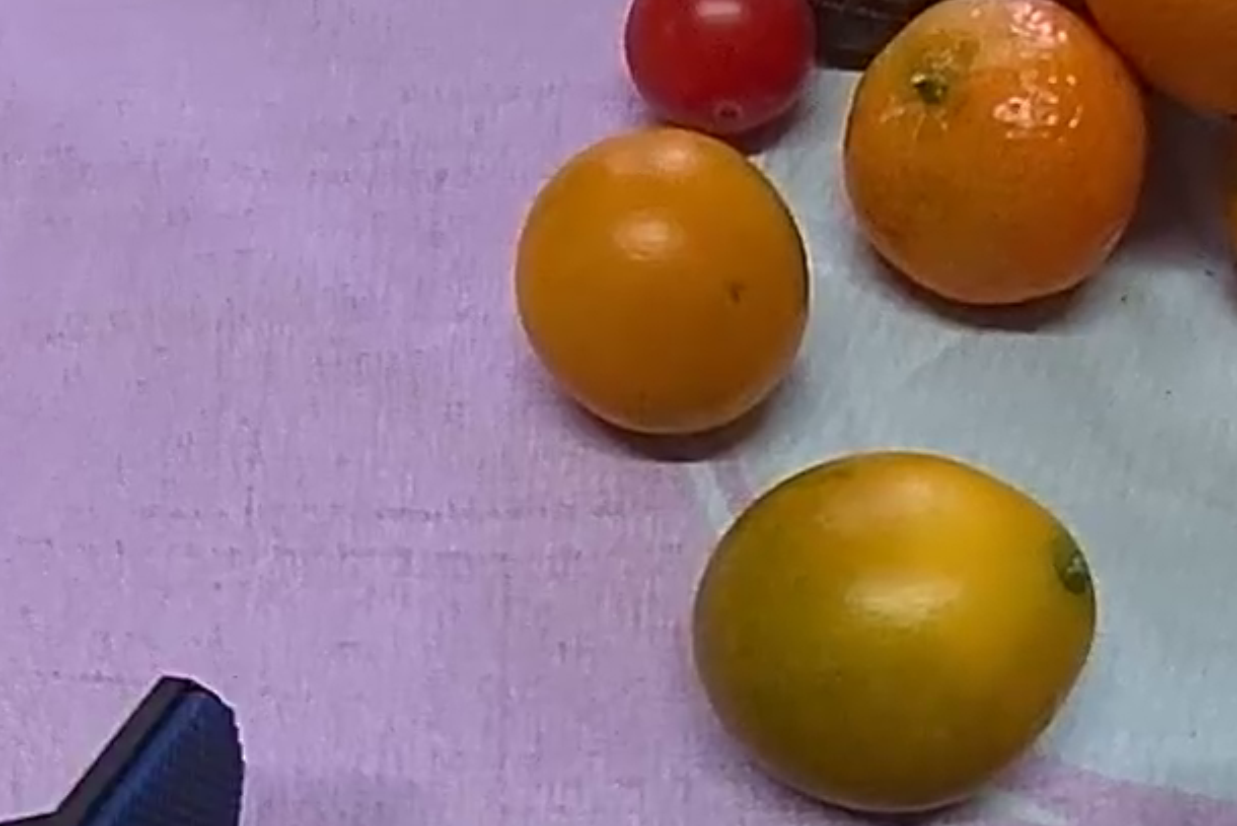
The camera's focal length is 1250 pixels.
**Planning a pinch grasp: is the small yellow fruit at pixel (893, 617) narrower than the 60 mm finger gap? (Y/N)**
Y

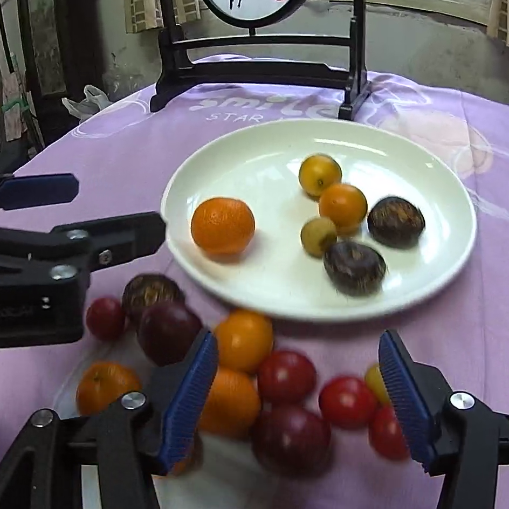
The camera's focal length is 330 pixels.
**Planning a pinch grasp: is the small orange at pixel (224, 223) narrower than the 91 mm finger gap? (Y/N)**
Y

